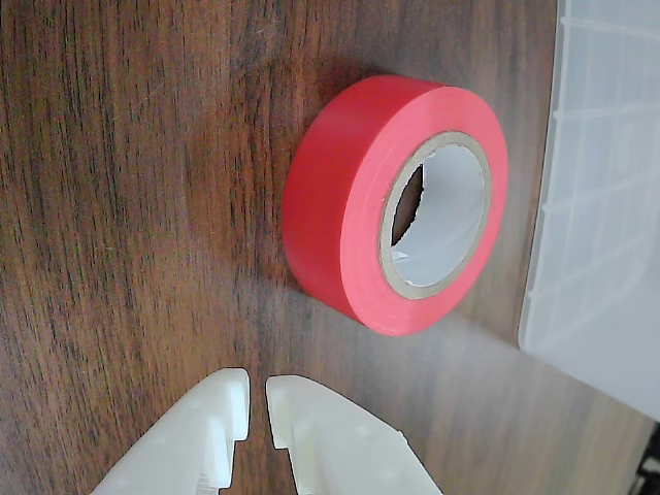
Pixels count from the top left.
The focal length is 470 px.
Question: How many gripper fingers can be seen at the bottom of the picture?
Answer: Two gripper fingers can be seen.

Question: Work out how far the tape at (340, 206) is from the camera's viewpoint. Use cm.
Answer: 10.6 centimeters or so.

Question: Where along the depth axis is the surface at (271, 133), counting from the camera? Use cm.
Answer: Looks like 11.2 centimeters.

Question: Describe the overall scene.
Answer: A close-up view looks down on a dark brown wood-grain surface with a few items on it. White gripper tips reach in from the lower edge, and a translucent plastic container is partly visible on the right.

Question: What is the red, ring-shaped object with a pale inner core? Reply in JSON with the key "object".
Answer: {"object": "roll of tape"}

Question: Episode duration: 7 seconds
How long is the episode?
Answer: The episode is 7 seconds long.

